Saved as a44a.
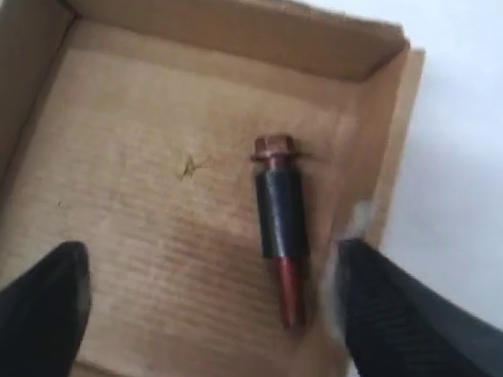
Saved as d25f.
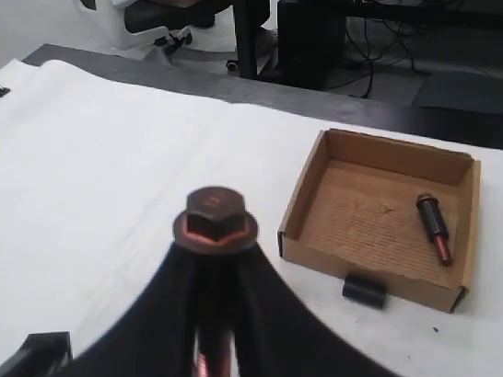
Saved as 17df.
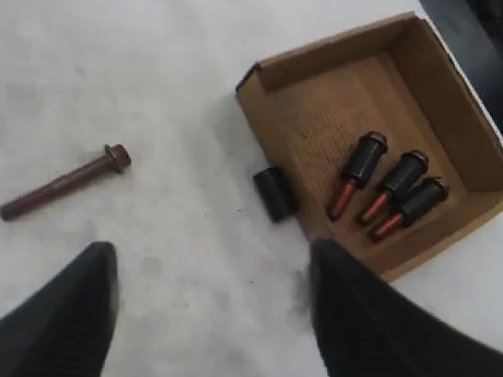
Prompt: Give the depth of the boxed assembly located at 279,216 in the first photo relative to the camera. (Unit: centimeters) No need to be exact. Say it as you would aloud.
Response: Seventeen centimetres.

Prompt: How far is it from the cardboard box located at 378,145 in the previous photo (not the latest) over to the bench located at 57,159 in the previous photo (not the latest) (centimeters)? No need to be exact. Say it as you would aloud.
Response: Thirty-nine centimetres.

